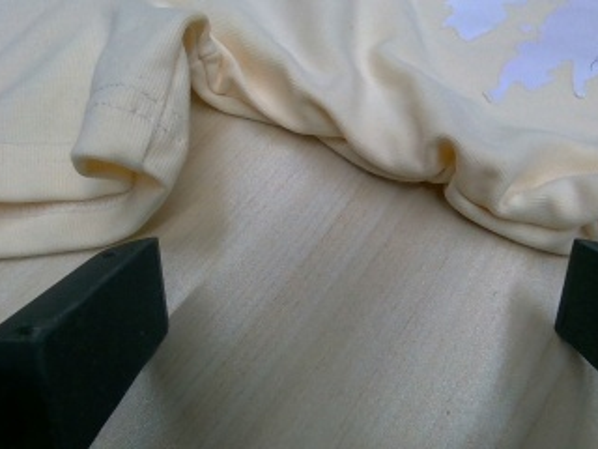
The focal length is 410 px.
For pixel column 574, row 234 and pixel column 86, row 311, whose distance to the camera is larger?
=> pixel column 574, row 234
Pixel column 434, row 421 or pixel column 557, row 77, farther from camera?
=> pixel column 557, row 77
depth from camera for pixel column 583, row 405
Report lengths in inches.
=> 3.3
Would you say pixel column 141, row 180 lies more than 2 inches from where the camera is? (yes/no)
=> Yes
Estimate the camera's range to pixel column 137, row 391. Report lengths in inches.
=> 3.6
